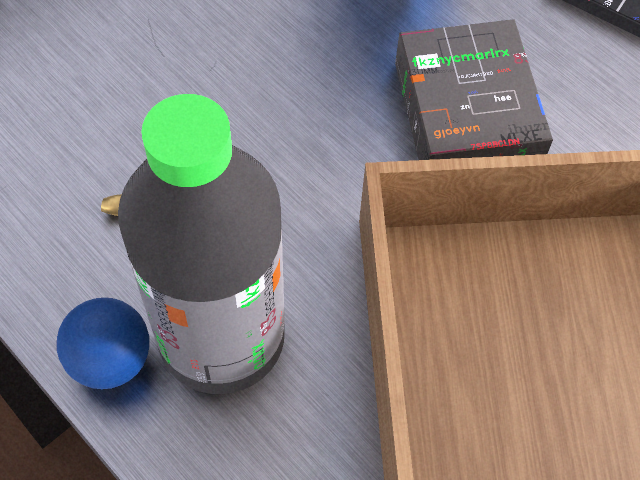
The camera is separated from the ball located at [103, 343] by 45.7 cm.
Between the bottle located at [205, 248] and the box located at [471, 92], the one more in the foreground is the bottle.
The camera's distance to the spot at [607, 14] comes out to 59.8 cm.
The spot at [476, 102] has a depth from the camera of 53.8 cm.
